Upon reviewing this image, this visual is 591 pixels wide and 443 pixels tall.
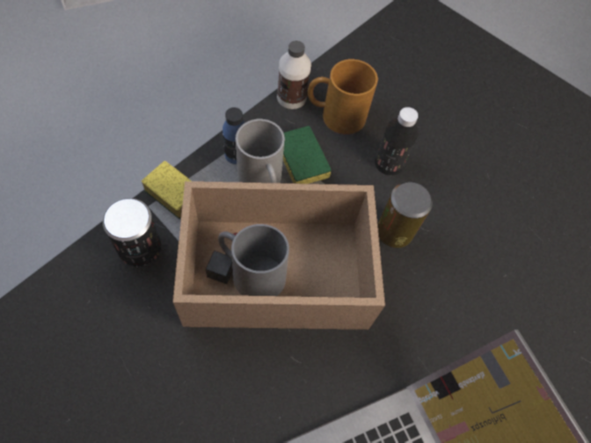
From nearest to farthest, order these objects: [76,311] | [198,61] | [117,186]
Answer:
[76,311] → [117,186] → [198,61]

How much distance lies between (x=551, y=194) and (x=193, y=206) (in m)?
0.67

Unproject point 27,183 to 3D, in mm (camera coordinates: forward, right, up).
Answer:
(1664, -856, 122)

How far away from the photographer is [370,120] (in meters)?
1.07

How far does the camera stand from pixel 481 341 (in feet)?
2.86

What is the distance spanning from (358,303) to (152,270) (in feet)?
1.17

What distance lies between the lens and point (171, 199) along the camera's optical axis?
91.0 cm

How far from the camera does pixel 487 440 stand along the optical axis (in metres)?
0.72

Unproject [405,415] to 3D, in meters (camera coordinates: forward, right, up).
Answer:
(0.798, 0.164, -0.289)

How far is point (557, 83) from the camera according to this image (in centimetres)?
114.7

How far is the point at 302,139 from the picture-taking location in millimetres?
1003

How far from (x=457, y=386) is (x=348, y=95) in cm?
51.3

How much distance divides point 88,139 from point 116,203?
41.60 inches

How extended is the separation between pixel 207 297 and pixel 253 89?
4.256 feet

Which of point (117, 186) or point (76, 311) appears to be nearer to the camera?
point (76, 311)

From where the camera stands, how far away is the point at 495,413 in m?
0.72

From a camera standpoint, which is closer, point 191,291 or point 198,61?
point 191,291

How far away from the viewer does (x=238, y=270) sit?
78.6 cm

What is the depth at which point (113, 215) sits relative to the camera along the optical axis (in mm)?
808

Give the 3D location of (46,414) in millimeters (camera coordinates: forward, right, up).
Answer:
(771, -369, -286)

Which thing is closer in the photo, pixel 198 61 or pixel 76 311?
pixel 76 311

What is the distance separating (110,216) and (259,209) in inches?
9.47

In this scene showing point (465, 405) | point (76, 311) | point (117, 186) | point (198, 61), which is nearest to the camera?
point (465, 405)
